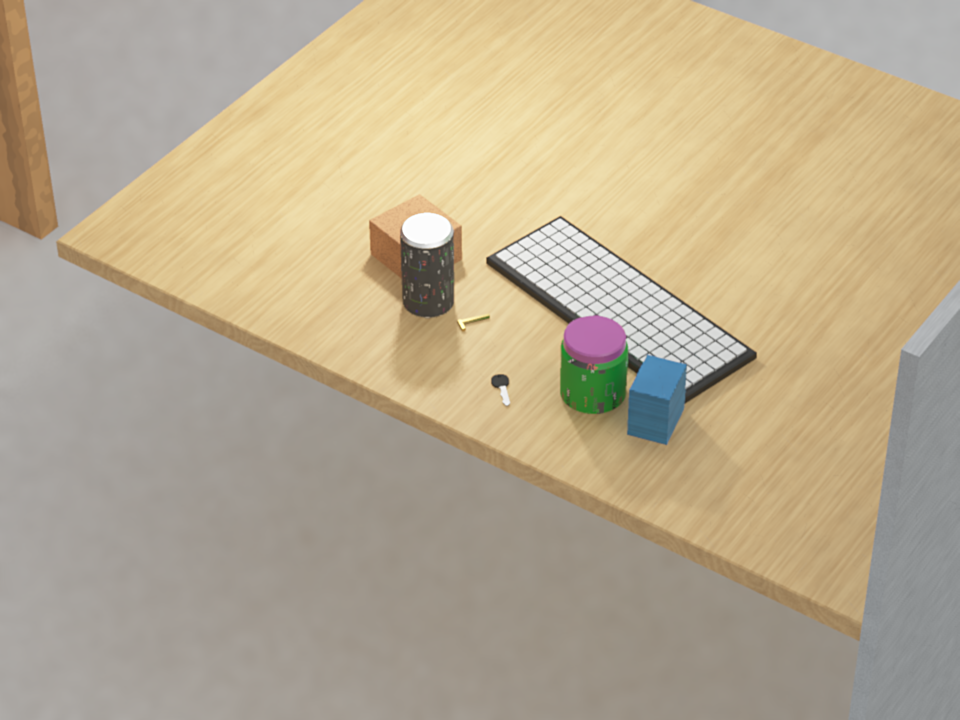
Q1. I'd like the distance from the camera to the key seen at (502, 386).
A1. ~3.06 metres

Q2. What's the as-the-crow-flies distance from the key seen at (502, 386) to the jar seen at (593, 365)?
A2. ~0.14 metres

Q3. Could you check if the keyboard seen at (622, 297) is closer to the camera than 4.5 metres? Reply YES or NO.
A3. YES

